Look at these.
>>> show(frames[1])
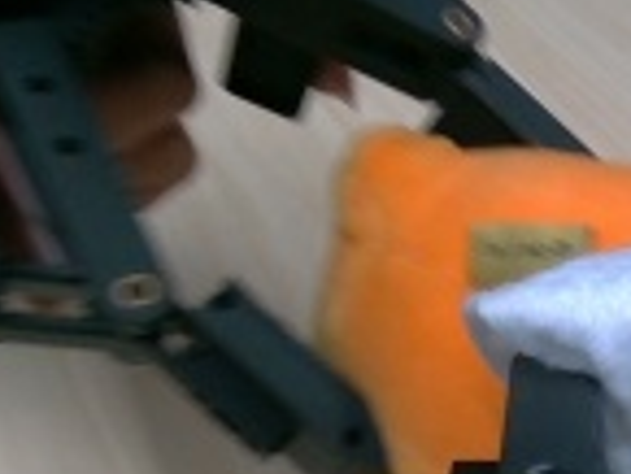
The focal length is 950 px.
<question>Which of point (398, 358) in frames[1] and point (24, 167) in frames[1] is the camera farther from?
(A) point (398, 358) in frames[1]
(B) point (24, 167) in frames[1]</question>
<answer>B</answer>
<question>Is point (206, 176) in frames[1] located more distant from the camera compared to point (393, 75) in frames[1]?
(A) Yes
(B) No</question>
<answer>A</answer>
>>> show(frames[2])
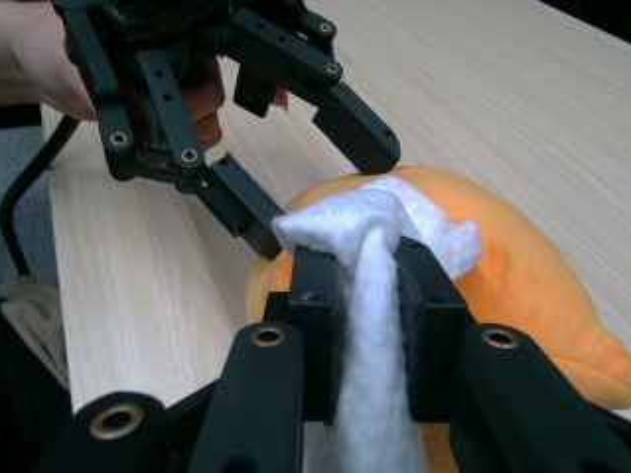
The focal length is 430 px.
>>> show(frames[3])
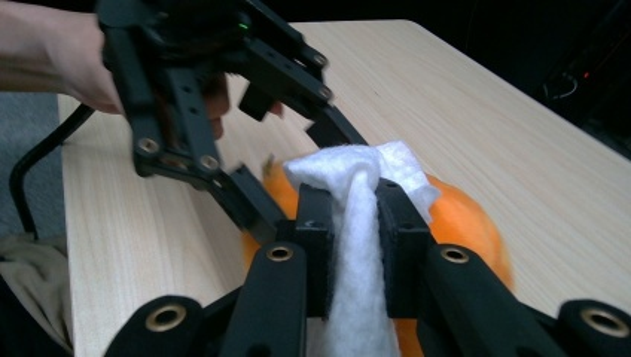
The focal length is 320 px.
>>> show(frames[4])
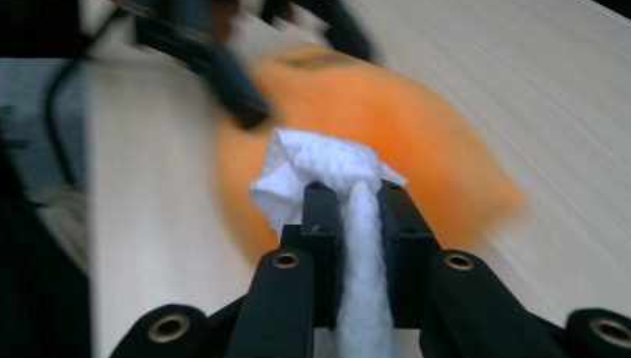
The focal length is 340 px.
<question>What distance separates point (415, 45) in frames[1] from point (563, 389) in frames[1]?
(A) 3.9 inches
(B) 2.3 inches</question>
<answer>A</answer>
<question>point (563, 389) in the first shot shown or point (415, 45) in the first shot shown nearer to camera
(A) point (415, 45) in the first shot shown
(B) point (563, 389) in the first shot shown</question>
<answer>B</answer>
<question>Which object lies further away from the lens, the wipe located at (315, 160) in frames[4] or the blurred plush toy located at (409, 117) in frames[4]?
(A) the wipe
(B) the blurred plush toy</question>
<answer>B</answer>
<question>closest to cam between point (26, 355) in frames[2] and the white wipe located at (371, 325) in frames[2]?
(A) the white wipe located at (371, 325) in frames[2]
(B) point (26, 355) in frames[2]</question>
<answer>A</answer>
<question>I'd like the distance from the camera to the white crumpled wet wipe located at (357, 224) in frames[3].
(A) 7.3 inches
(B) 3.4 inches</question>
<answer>B</answer>
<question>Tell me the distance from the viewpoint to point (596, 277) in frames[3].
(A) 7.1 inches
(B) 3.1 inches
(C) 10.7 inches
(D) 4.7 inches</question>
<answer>C</answer>
